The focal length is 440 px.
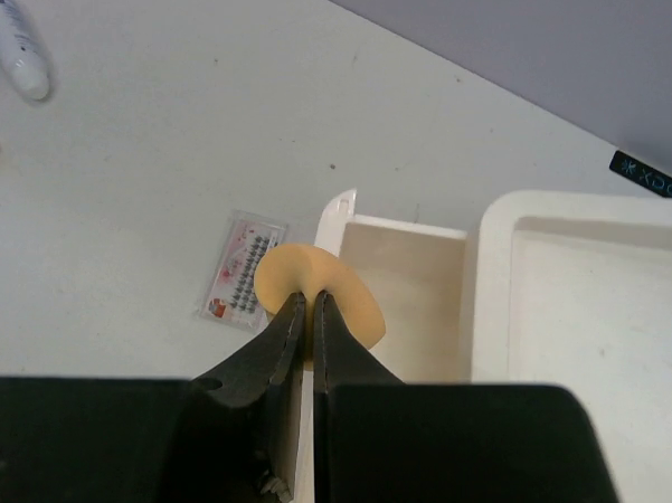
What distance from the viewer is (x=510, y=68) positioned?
530mm

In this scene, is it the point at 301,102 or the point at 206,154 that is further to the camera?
the point at 301,102

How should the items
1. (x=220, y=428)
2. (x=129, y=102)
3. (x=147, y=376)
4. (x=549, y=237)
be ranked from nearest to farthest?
(x=220, y=428), (x=549, y=237), (x=147, y=376), (x=129, y=102)

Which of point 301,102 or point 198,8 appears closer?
point 301,102

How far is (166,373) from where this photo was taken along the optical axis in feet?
1.343

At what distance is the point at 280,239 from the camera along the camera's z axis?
0.464 metres

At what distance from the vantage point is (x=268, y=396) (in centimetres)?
6.7

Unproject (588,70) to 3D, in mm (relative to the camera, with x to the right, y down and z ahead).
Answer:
(279, -199, 483)

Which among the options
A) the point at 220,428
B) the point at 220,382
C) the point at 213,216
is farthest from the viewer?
the point at 213,216

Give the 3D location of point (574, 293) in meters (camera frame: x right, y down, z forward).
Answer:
(0.111, 0.020, 0.204)

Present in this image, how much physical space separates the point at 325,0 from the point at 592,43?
1.097 ft

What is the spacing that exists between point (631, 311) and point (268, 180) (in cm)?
37.2

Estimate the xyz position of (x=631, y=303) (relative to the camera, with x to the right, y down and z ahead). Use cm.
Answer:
(13.8, 2.4, 20.4)

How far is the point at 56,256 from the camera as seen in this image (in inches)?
17.46

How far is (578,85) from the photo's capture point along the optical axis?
50.2 cm

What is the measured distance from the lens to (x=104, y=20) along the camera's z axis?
21.93 inches

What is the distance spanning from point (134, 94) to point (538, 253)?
1.624 ft

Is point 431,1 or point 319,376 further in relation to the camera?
point 431,1

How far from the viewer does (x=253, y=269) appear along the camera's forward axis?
1.478 ft

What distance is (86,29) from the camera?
0.550 meters

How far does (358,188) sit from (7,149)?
0.397m

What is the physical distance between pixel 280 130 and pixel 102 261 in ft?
0.791

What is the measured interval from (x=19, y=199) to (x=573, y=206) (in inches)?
20.54
